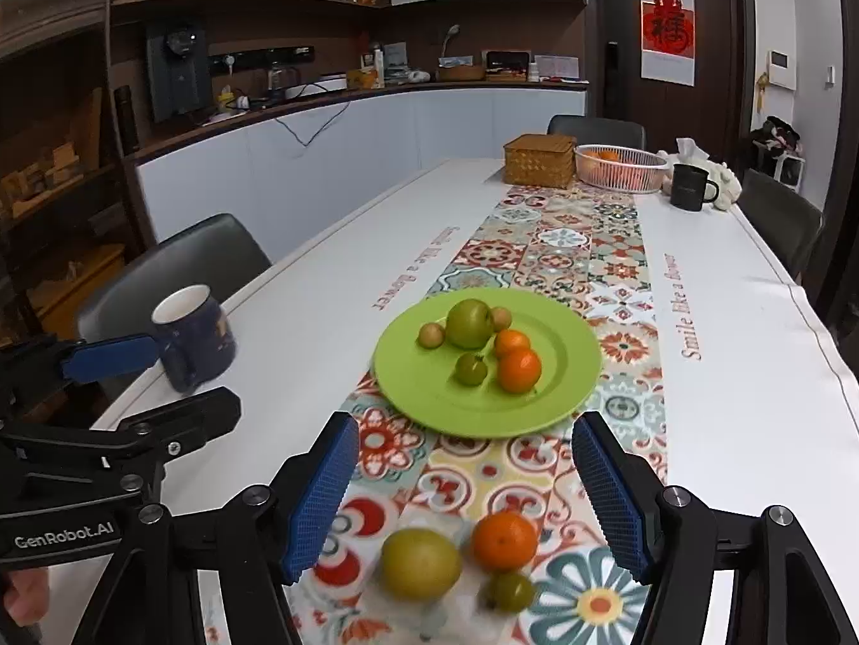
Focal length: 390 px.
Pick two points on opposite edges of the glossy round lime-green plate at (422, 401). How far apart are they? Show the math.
Real size ≈ 21.8 cm
Opposite edges: (371, 363), (602, 363)
Size in pixels = 602 - 371 = 231 px
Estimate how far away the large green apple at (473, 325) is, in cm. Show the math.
Real size ≈ 4.7 cm
Opposite edges: (445, 325), (493, 325)
Size in pixels = 493 - 445 = 48 px
Depth = focal length · real size / size in pixels = 390 · 4.7 / 48 = 38.2 cm
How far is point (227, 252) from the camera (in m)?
0.569
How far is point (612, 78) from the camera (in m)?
1.892
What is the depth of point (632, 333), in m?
0.417
